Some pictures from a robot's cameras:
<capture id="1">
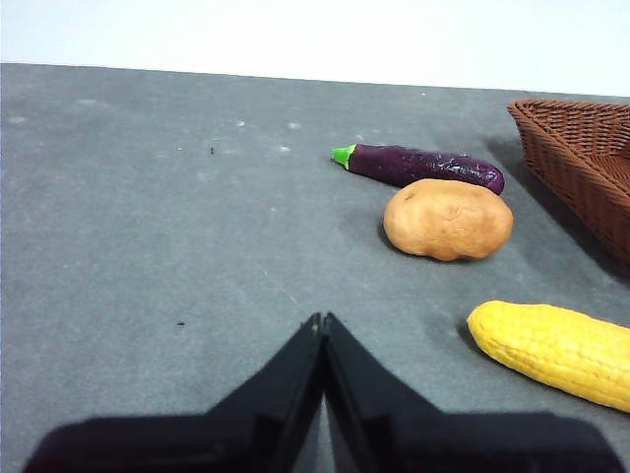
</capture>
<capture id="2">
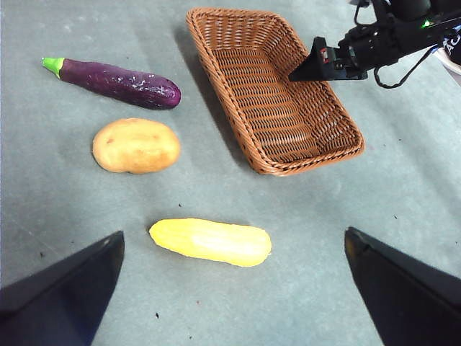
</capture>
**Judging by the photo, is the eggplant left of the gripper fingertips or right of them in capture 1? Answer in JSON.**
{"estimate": "right"}

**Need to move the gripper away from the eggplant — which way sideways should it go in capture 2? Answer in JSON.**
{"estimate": "right"}

